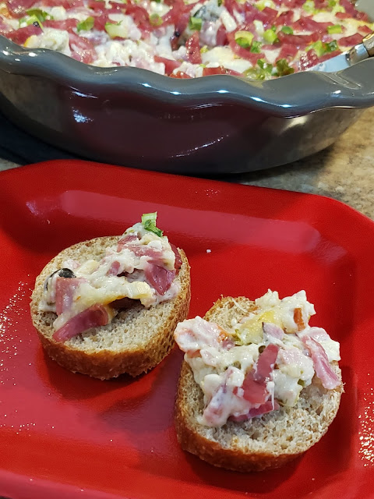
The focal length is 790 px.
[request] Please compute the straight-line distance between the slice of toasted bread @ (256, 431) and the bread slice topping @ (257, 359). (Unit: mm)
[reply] 29 mm.
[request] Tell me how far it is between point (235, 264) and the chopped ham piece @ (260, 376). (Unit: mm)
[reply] 93 mm.
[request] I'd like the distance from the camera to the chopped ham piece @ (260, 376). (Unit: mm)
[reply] 289 mm.
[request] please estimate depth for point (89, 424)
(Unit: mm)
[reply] 310 mm.
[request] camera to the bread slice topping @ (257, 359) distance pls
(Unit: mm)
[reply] 294 mm.
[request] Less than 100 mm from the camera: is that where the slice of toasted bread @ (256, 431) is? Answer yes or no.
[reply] No.
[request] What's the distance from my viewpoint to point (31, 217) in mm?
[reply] 377 mm.
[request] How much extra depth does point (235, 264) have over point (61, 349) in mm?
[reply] 53 mm.
